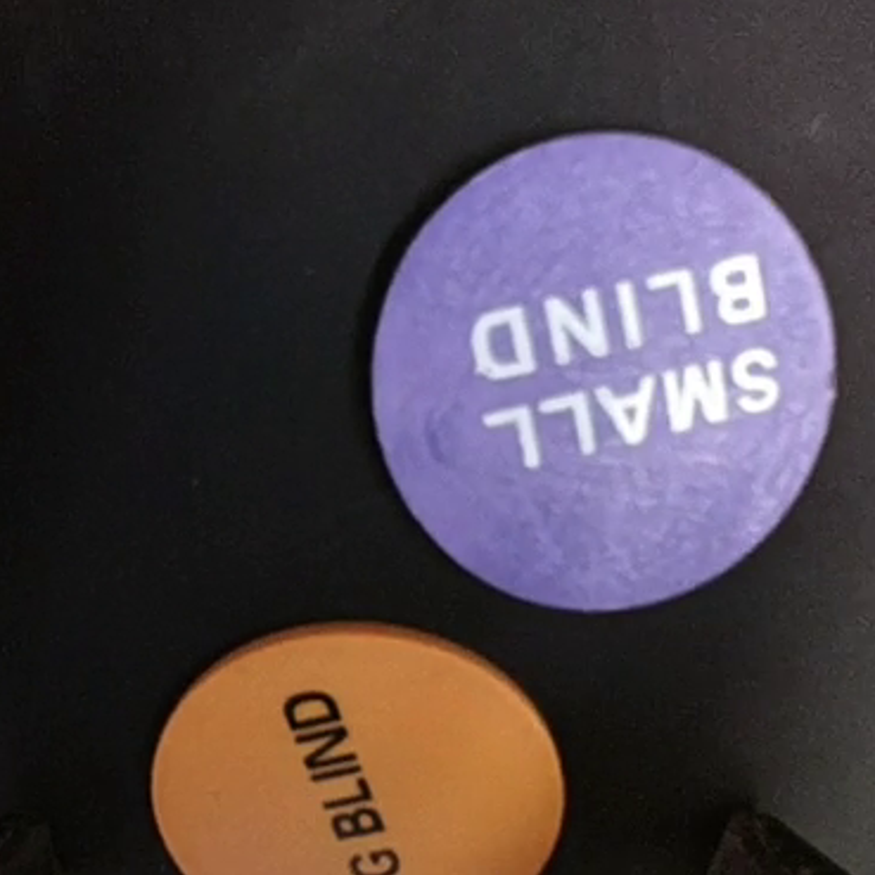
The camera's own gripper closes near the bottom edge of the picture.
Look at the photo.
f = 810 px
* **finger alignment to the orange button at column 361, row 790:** 0.3 centimeters left, 1.6 centimeters up.
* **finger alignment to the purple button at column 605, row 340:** 2.1 centimeters right, 6.5 centimeters up.
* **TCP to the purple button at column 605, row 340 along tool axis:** 1.0 centimeters.
